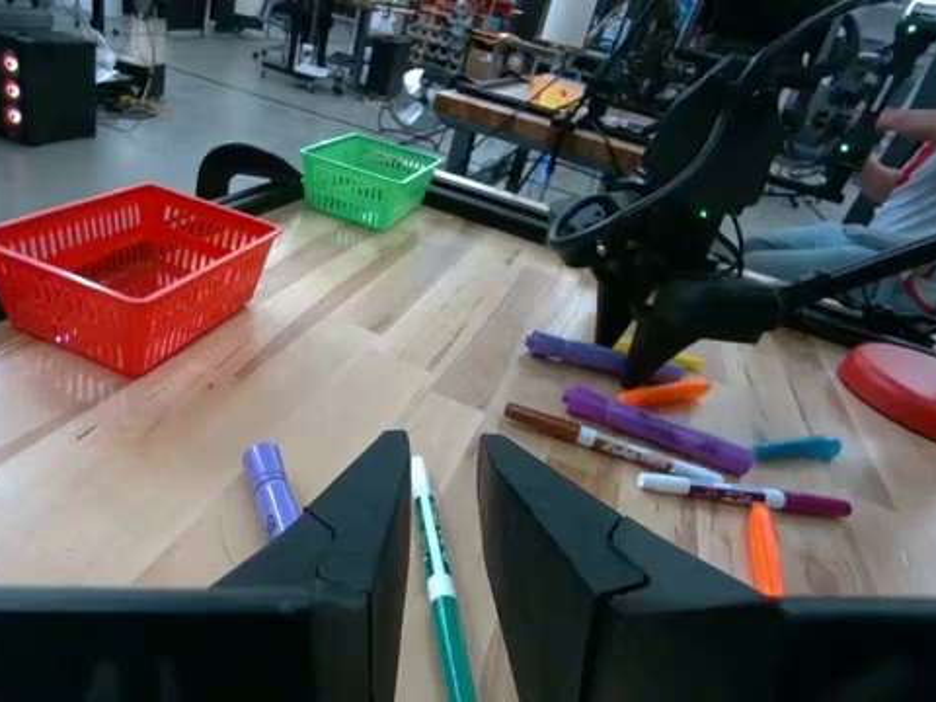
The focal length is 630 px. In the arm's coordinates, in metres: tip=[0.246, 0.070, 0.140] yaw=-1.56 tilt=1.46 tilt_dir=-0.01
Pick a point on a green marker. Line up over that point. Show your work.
Green marker: pixel (453, 646)
Spot straight below the gripper: below the picture
Offset right in the picture ≈ 0.040 m
Offset up in the picture ≈ 0.074 m
Picture right, in the arm's axes = (cos(yaw), sin(yaw)) = (cos(-1.56), sin(-1.56)) = (0.011, -1.000)
Picture up, in the arm's axes = (-sin(yaw), cos(yaw)) = (1.000, 0.011)
Move = offset right · picture right + offset up · picture up = 0.040 · (0.011, -1.000) + 0.074 · (1.000, 0.011) = (0.074, -0.039) m
Goal = tip + move = (0.246, 0.070) + (0.074, -0.039) = (0.320, 0.031) m
Distance to move = √(0.074² + (-0.039)²) = 0.084 m
Lined up to begin with (within 0.02 m)? 0.084 ≥ 0.02, so no
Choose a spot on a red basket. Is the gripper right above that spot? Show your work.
Red basket: pixel (123, 270)
Spot straight below the gripper: below the picture
Offset right in the picture ≈ -0.183 m
Offset up in the picture ≈ 0.335 m
Picture right, in the arm's axes = (cos(yaw), sin(yaw)) = (cos(-1.56), sin(-1.56)) = (0.011, -1.000)
Picture up, in the arm's axes = (-sin(yaw), cos(yaw)) = (1.000, 0.011)
Move = offset right · picture right + offset up · picture up = -0.183 · (0.011, -1.000) + 0.335 · (1.000, 0.011) = (0.333, 0.187) m
Goal = tip + move = (0.246, 0.070) + (0.333, 0.187) = (0.579, 0.257) m
Distance to move = √(0.333² + 0.187²) = 0.382 m
Lined up (within 0.02 m)? 0.382 ≥ 0.02, so no
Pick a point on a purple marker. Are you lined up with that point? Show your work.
Purple marker: pixel (642, 426)
Spot straight below the gripper: below the picture
Offset right in the picture ≈ 0.181 m
Offset up in the picture ≈ 0.261 m
Picture right, in the arm's axes = (cos(yaw), sin(yaw)) = (cos(-1.56), sin(-1.56)) = (0.011, -1.000)
Picture up, in the arm's axes = (-sin(yaw), cos(yaw)) = (1.000, 0.011)
Move = offset right · picture right + offset up · picture up = 0.181 · (0.011, -1.000) + 0.261 · (1.000, 0.011) = (0.263, -0.178) m
Goal = tip + move = (0.246, 0.070) + (0.263, -0.178) = (0.509, -0.108) m
Distance to move = √(0.263² + (-0.178)²) = 0.318 m
Lined up (within 0.02 m)? 0.318 ≥ 0.02, so no
